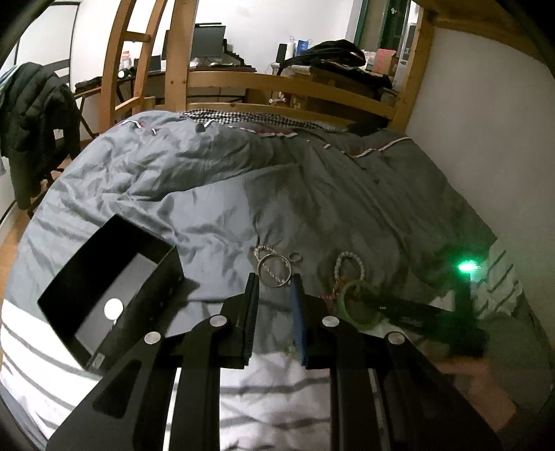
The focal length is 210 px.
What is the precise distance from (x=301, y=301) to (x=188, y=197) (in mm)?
311

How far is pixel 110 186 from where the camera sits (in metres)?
0.32

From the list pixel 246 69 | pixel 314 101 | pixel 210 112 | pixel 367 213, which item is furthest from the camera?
pixel 246 69

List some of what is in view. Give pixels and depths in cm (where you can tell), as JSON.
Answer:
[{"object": "grey duvet", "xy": [312, 194], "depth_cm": 42.8}, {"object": "thin silver ring", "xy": [274, 271]}, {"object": "smaller ring", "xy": [295, 256]}, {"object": "green bangle", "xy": [357, 307]}, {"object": "open black box", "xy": [104, 288], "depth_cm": 21.8}, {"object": "pale beaded bracelet", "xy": [348, 265]}]

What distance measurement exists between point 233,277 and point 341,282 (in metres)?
0.16

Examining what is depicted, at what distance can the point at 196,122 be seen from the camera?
36.7 centimetres

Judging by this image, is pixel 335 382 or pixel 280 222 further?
pixel 280 222

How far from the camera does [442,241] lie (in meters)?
0.36

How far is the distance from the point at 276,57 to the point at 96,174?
6.194ft

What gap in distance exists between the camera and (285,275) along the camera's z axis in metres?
0.29

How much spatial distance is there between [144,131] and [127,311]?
38.5cm

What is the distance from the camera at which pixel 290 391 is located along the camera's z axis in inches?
7.26

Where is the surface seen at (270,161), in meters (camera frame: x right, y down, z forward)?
(-0.012, -0.160, 0.474)

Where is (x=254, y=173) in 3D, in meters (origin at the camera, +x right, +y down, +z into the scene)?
(-0.039, -0.108, 0.396)

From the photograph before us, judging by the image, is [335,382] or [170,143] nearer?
[335,382]

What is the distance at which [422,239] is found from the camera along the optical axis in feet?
1.22

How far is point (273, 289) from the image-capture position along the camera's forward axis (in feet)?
0.88

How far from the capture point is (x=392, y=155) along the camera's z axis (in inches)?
24.00
